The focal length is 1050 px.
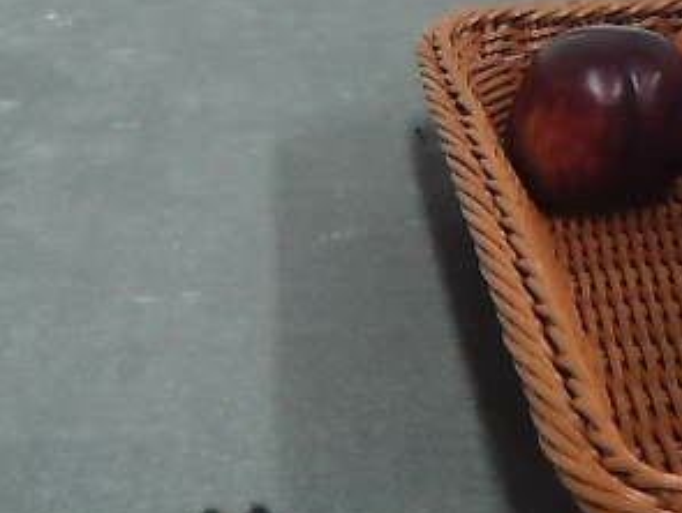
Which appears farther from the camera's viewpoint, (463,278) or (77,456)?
(463,278)

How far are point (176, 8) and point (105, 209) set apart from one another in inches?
10.42

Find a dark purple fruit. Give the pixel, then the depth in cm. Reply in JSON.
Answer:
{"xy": [602, 114], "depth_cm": 36.3}

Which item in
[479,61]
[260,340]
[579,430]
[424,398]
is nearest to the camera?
[579,430]

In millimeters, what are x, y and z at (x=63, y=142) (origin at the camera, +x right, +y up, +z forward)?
(-131, 54, 488)

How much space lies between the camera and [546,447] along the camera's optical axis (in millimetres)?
221

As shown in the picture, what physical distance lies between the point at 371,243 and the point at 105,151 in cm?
14.8

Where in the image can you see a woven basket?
[590,359]

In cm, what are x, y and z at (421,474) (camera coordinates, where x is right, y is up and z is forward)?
(2.2, -6.1, 29.5)

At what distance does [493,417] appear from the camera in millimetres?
315

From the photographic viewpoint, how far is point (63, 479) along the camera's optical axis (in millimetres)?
294

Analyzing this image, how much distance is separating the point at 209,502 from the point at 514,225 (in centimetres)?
11.3

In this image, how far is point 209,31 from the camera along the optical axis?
2.020 feet

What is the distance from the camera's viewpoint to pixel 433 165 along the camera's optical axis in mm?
455

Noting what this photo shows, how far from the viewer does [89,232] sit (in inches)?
16.30

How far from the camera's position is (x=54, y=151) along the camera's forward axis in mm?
479

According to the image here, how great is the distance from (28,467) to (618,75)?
23.0 centimetres

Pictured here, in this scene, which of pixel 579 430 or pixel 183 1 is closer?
pixel 579 430

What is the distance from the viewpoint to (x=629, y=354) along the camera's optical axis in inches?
12.72
